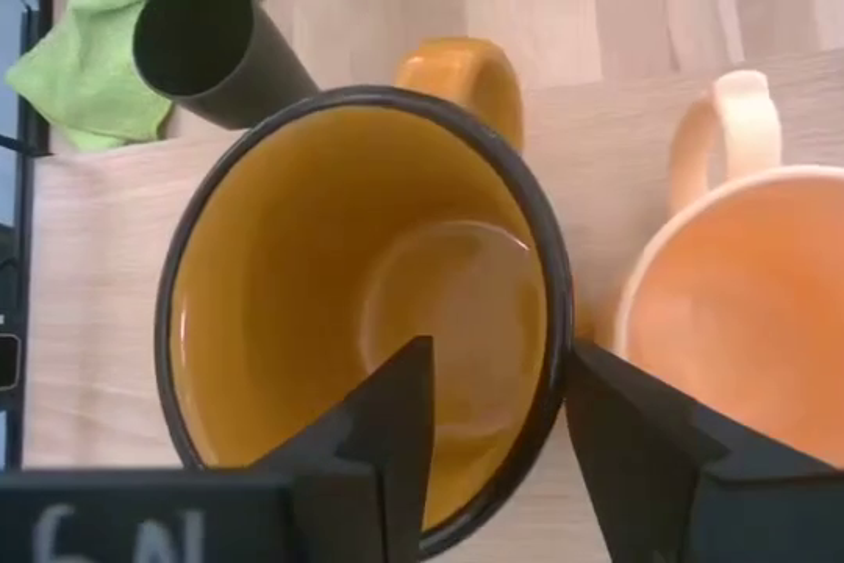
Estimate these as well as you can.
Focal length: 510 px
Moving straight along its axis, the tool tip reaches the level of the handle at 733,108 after 4.1 centimeters.
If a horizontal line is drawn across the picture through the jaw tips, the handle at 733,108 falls above it.
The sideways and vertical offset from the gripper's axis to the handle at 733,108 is 6.4 centimeters to the right and 5.2 centimeters up.
